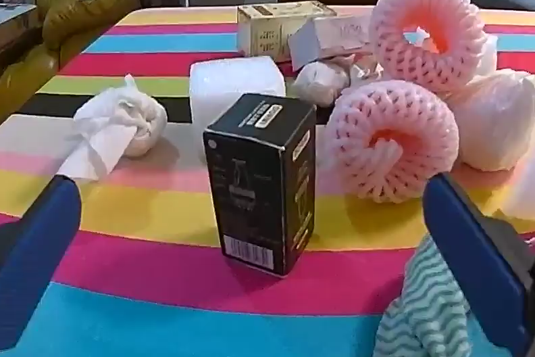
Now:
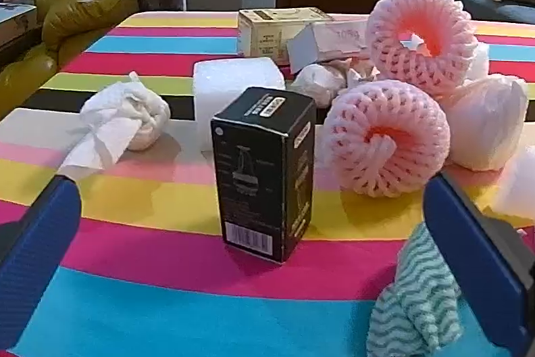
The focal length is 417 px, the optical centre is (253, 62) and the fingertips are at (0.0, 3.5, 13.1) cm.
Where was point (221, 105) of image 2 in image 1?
[215, 113]
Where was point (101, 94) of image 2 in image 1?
[94, 101]
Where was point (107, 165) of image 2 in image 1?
[101, 174]
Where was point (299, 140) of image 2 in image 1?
[298, 151]
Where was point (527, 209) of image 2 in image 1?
out of view
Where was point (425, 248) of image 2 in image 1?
[433, 261]
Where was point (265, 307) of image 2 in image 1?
[266, 324]
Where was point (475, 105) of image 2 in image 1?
[485, 103]
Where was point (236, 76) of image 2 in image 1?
[233, 78]
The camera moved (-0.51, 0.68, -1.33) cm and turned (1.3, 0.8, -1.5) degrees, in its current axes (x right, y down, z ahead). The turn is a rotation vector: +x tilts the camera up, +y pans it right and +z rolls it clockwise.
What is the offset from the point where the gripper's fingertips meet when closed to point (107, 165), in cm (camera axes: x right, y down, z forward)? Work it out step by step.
Match in image 1: (101, 174)
Lens distortion: significant, but it mostly cancels in the depth
Without the rotation = (101, 174) rotated by (-1.3, -0.8, 1.5) degrees = (90, 181)
Shift in x = 90 - 107 = -17 px
Pixels from centre = 90 - 253 = -163 px
Depth = (focal length × move right - pixels from centre × move ahead) / shift = (417 × (-0.51) - (-163) × (-1.33)) / (-17) = (-212.67 - 216.79) / (-17) = -429.46 / (-17) = 25.3 cm
Right of the camera ≈ -9.5 cm
Down from the camera ≈ 6.6 cm
From the fingertips = (right, down, depth) - fingertips = (-9.5, 6.6, 25.3) - (0.0, 3.5, 13.1) = (-9.5, 3.1, 12.2) cm
Between the fingers? no
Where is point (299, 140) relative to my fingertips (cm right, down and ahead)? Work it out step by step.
Match in image 1: (298, 151)
Lens distortion: small
Without the rotation = (298, 151) rotated by (-1.3, -0.8, 1.5) degrees = (290, 162)
Shift in y = 162 - 140 = 22 px
Pixels from centre = 162 - 62 = 100 px
Depth = (focal length × move down - pixels from centre × move ahead) / shift = (417 × 0.68 - 100 × (-1.33)) / 22 = (283.56 - (-133)) / 22 = 416.56 / 22 = 18.9 cm
Right of the camera = (x - centre x) × depth / focal length = (299 - 253) × 18.9 / 417 = 2.1 cm
Down from the camera = (y - centre y) × depth / focal length = (140 - 62) × 18.9 / 417 = 3.5 cm
From the fingertips = (right, down, depth) - fingertips = (2.1, 3.5, 18.9) - (0.0, 3.5, 13.1) = (2.1, 0.0, 5.8) cm
Between the fingers? no
